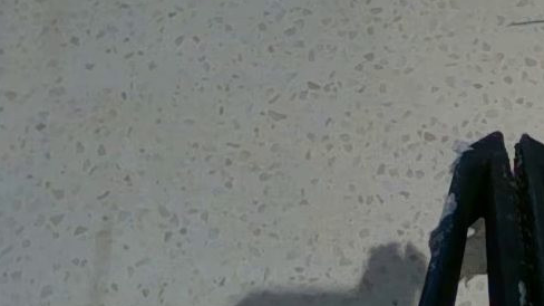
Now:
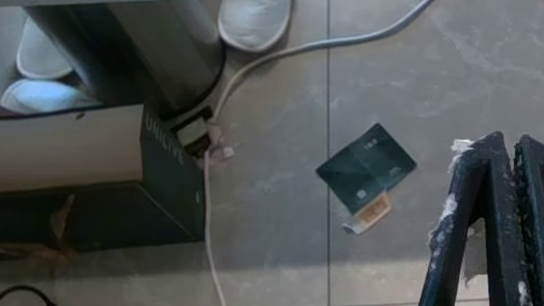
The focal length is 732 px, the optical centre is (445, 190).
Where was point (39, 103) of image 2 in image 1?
hidden
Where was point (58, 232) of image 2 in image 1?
out of view
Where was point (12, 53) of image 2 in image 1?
out of view
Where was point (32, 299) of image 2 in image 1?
out of view
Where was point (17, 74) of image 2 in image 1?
out of view
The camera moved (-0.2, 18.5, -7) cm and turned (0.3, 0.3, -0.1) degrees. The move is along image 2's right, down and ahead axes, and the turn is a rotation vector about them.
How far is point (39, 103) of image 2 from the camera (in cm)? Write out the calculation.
In image 1: hidden, so can't triangulate
Estimated depth ≈ 110.7 cm
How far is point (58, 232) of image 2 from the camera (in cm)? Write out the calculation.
In image 1: out of view, so can't triangulate
Estimated depth ≈ 88.7 cm
